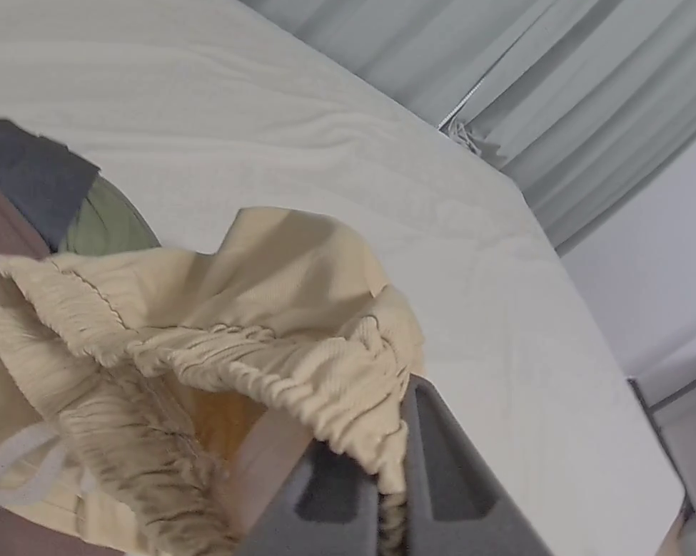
Of the spot at (x=133, y=104) and the spot at (x=406, y=125), which one is farther from the camera?
=> The spot at (x=406, y=125).
What's the camera's distance to the spot at (x=630, y=6)?
=> 867 mm.
Is it the case that the spot at (x=150, y=79) lies farther from the camera than the spot at (x=603, y=95)? (yes/no)
=> No.
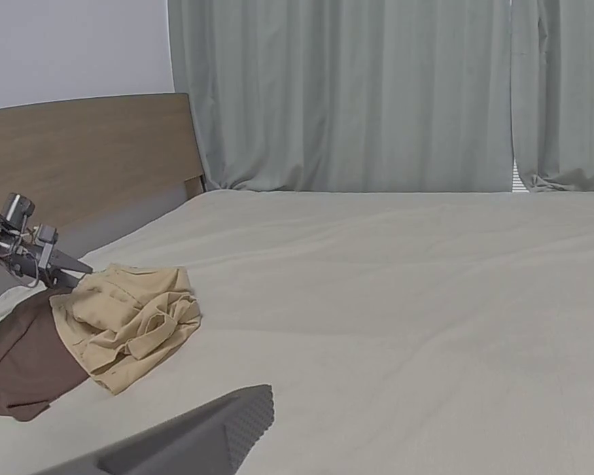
Of the spot at (x=211, y=227) and the spot at (x=184, y=204), which one is farther from the camera?
=> The spot at (x=184, y=204).
What's the camera's distance to the spot at (x=382, y=100)?
=> 1323 mm.
Is it the case that the spot at (x=438, y=145) lies farther from the camera than the spot at (x=155, y=349)? (yes/no)
=> Yes.
